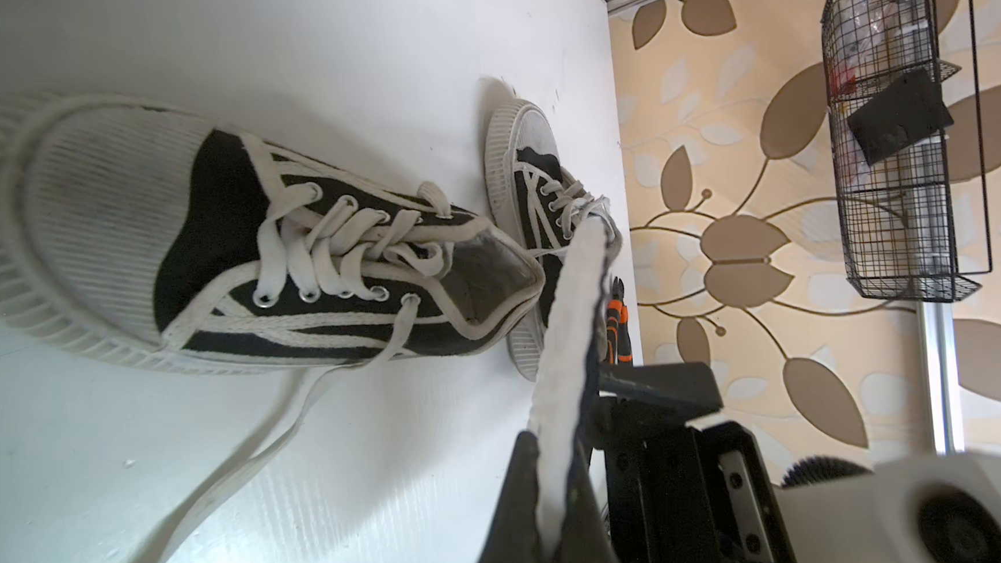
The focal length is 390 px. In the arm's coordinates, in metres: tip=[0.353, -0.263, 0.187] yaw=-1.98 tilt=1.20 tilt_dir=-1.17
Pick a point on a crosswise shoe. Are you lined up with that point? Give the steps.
Crosswise shoe: pixel (190, 250)
Going straight down, the gripper lands at: (228, 405)
Offset right in the picture ≈ -0.038 m
Offset up in the picture ≈ 0.054 m
Picture right, in the arm's axes = (cos(yaw), sin(yaw)) = (cos(-1.98), sin(-1.98)) = (-0.398, -0.917)
Picture up, in the arm's axes = (-sin(yaw), cos(yaw)) = (0.917, -0.398)
Move = offset right × picture right + offset up × picture up = -0.038 × (-0.398, -0.917) + 0.054 × (0.917, -0.398) = (0.065, 0.013) m
Goal = tip + move = (0.353, -0.263) + (0.065, 0.013) = (0.418, -0.250) m
Distance to move = √(0.065² + 0.013²) = 0.066 m
Lined up (within 0.02 m)? 0.066 ≥ 0.02, so no
